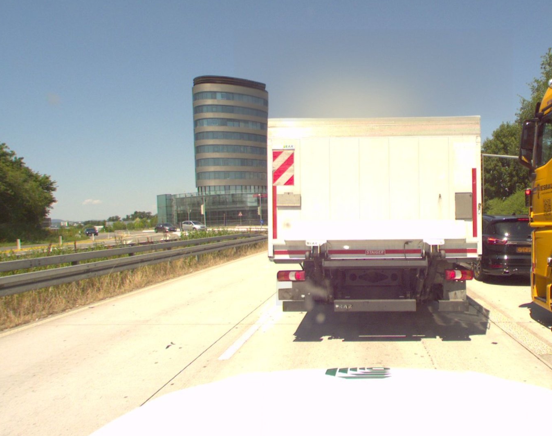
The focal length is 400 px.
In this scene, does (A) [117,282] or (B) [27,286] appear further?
(A) [117,282]

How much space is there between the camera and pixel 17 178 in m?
40.0

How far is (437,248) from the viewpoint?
14.7ft

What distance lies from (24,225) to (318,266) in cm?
5227

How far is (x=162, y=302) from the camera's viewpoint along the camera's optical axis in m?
8.08

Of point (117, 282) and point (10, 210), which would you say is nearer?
point (117, 282)

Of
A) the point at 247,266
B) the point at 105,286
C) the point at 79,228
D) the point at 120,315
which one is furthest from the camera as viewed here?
the point at 79,228

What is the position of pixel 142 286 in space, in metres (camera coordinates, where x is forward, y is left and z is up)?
(10.13, 3.01, -1.60)

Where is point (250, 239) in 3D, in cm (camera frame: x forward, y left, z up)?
(1996, 104, -106)

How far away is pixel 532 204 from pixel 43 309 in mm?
8236

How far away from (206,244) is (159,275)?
3258 millimetres

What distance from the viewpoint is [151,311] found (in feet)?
23.8

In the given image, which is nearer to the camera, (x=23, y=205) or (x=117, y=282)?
(x=117, y=282)

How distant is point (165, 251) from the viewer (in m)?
14.4

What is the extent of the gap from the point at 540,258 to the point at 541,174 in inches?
45.3

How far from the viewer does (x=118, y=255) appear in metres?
10.9

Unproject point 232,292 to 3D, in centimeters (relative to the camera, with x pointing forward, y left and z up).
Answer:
(888, 85, -159)

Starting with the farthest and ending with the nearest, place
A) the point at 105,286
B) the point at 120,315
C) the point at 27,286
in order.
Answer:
1. the point at 105,286
2. the point at 27,286
3. the point at 120,315

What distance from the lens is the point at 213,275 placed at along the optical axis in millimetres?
11598

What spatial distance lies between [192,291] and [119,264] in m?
2.18

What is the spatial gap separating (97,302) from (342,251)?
579 centimetres

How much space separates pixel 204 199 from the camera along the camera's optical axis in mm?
51813

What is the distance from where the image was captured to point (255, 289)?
9026mm
